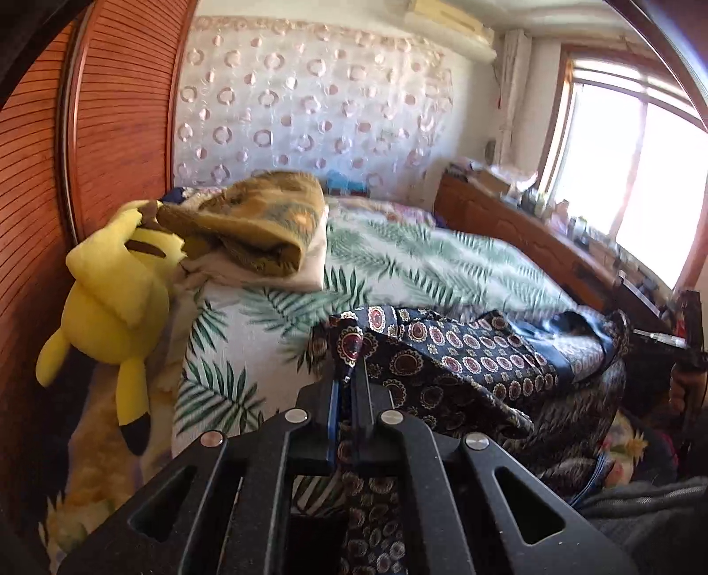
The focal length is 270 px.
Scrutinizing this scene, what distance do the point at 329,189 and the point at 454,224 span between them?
1.037 metres

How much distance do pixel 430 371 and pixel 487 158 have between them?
259.3 cm

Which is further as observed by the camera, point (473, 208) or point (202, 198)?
point (473, 208)

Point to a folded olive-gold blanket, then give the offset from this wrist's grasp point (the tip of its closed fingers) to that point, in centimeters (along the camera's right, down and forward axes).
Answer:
[261,226], offset (-8.7, -10.7, 12.9)

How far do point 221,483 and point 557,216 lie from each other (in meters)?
1.935

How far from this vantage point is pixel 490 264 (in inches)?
18.57

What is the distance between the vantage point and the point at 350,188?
1.960m

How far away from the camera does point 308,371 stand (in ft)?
0.715

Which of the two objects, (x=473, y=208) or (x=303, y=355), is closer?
(x=303, y=355)

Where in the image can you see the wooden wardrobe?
(111, 111)

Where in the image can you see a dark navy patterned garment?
(465, 358)

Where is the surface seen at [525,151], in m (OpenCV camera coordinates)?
(1.421, -1.181, 1.621)

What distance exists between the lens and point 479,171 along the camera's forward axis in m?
1.797

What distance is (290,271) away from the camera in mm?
281

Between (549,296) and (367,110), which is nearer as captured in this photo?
(549,296)

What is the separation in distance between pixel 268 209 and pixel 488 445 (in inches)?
12.47

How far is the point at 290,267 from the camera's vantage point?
0.914 feet

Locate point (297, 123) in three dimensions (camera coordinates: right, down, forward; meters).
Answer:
(-0.377, -1.287, 1.695)

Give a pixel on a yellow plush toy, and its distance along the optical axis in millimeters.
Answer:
[115,301], 292 millimeters

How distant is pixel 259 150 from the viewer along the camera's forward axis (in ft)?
5.752

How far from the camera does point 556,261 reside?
1.197 m
